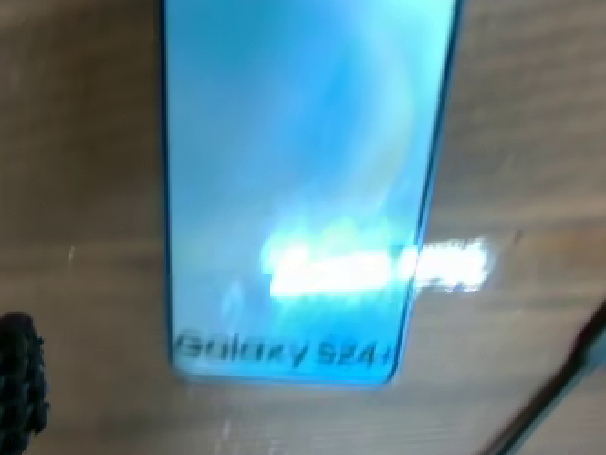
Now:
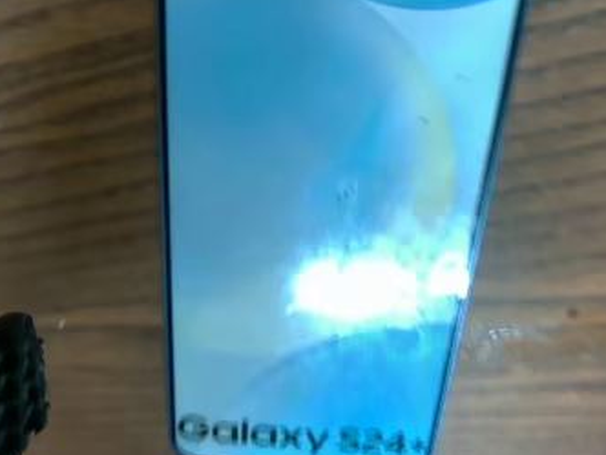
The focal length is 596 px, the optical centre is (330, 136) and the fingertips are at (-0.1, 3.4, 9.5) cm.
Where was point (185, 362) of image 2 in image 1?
[182, 288]
